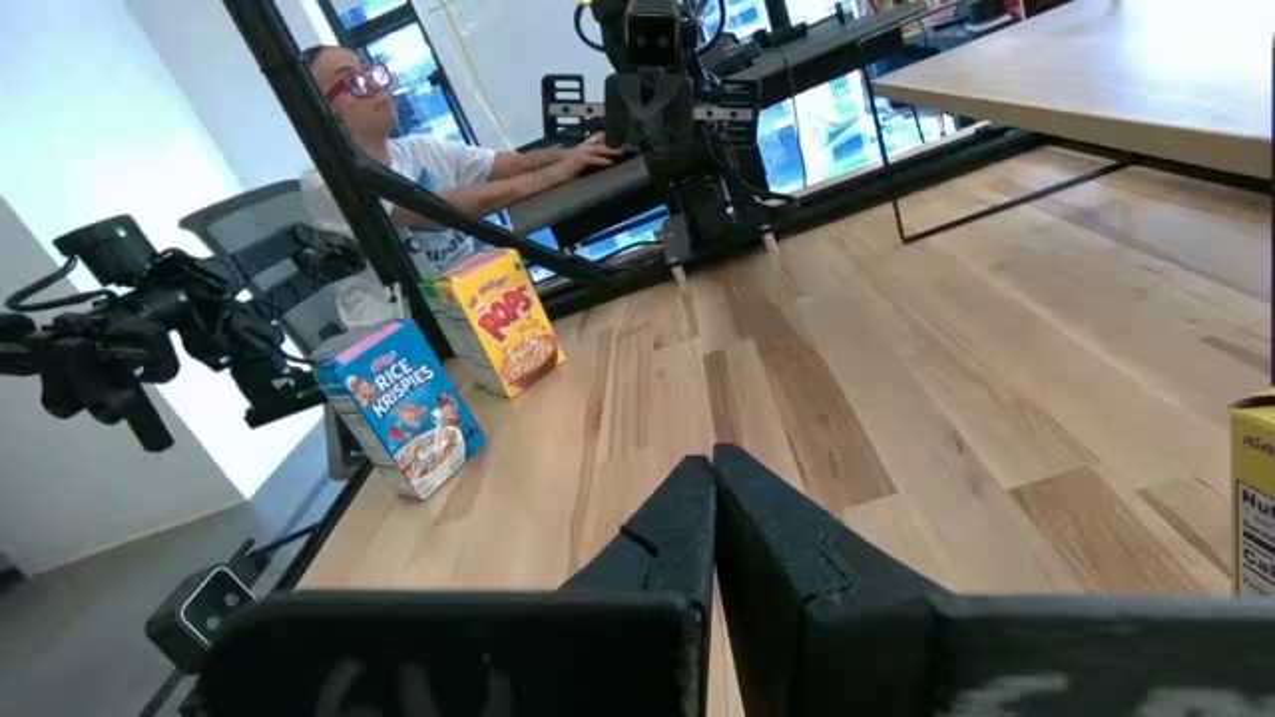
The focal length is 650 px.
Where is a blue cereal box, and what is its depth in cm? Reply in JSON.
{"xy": [391, 391], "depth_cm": 48.1}
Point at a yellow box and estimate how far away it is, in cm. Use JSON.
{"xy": [1246, 467], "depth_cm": 15.0}
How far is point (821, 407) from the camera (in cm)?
41.9
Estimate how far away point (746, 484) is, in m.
0.086
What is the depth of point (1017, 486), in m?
0.301
